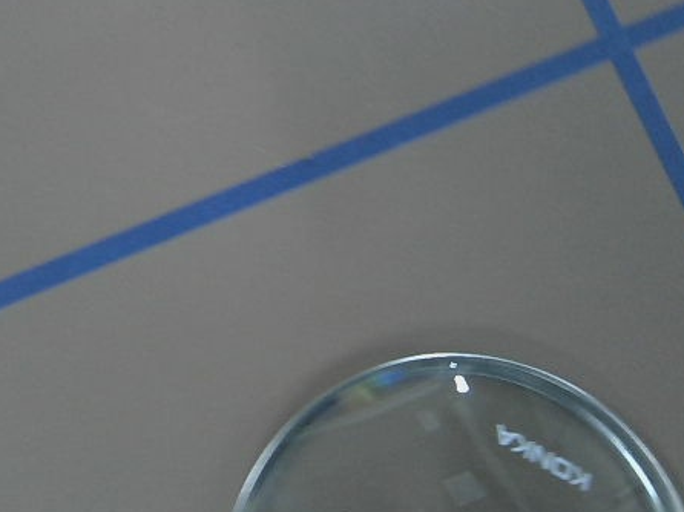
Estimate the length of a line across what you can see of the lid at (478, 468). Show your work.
Actual size ≈ 15.3 cm
Edge pixels: (253, 468), (660, 468)
Apparent size = 660 - 253 = 407 px
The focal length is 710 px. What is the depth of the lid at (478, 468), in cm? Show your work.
Distance = focal length × actual size / apparent size = 710 × 15.3 / 407 = 26.7 cm
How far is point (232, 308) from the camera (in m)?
0.272
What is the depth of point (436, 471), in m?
0.266
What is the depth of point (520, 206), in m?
0.277
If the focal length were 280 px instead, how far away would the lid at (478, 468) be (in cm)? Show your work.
Distance = focal length × actual size / apparent size = 280 × 15.3 / 407 = 10.5 cm
